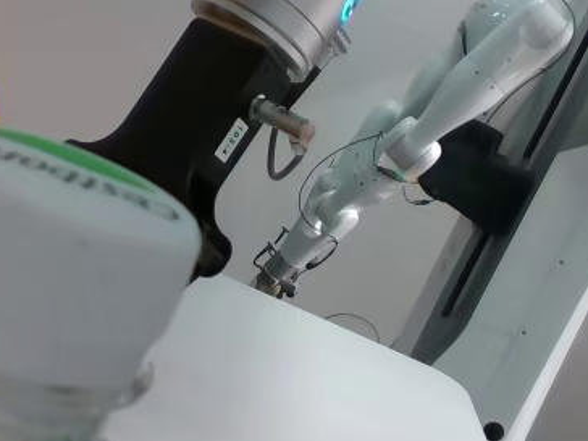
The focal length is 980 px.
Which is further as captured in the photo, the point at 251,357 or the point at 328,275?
the point at 328,275

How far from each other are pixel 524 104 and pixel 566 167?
16.6 cm

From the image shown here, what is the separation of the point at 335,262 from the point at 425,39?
2.256 ft

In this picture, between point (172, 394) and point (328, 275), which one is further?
point (328, 275)

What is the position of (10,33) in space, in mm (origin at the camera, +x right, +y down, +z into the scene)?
(-222, -147, 761)

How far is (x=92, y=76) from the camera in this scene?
768 millimetres

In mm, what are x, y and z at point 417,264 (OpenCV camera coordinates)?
(269, 96, 2185)

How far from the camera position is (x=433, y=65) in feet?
6.499

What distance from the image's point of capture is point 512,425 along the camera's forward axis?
1.943m

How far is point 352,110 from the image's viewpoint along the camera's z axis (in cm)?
258.4

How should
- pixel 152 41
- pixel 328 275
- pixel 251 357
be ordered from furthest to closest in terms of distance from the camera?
1. pixel 328 275
2. pixel 152 41
3. pixel 251 357

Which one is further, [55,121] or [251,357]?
[55,121]

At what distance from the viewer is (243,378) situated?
561mm

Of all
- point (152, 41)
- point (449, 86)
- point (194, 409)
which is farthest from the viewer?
point (449, 86)

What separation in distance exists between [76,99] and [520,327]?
4.407 feet

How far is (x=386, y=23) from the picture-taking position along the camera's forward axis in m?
2.528

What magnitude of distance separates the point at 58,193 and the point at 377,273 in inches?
83.26

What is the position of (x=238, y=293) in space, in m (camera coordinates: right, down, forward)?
(-0.040, 0.053, 0.712)

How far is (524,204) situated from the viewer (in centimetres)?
193.1

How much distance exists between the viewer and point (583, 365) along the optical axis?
271.4 cm

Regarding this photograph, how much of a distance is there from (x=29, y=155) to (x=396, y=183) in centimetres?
176.8

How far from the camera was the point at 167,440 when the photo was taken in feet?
1.478

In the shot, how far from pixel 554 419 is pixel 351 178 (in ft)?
3.988
